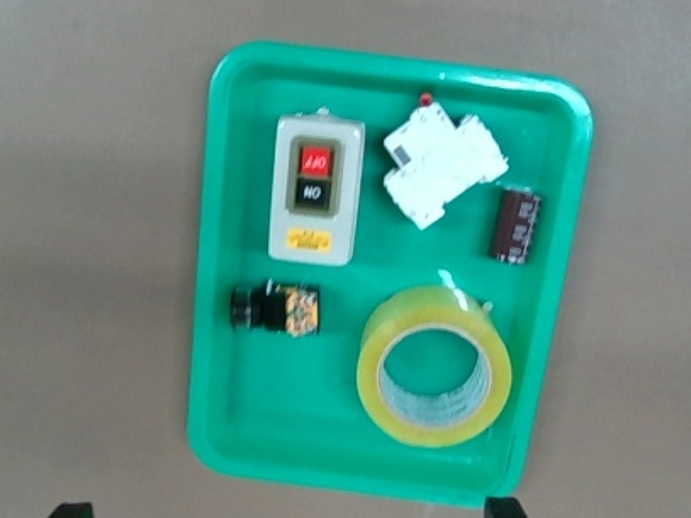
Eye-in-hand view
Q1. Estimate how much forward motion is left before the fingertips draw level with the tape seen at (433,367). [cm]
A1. Roughly 35.7 centimetres.

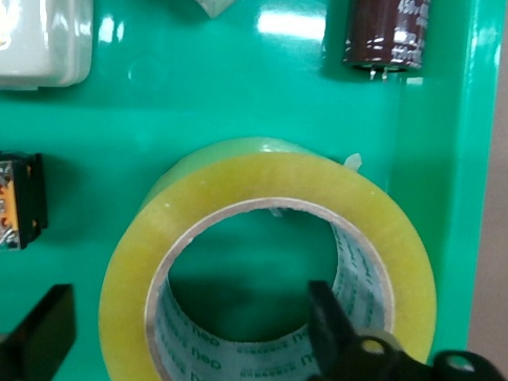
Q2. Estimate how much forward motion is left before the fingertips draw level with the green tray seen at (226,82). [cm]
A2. Roughly 1.3 centimetres.

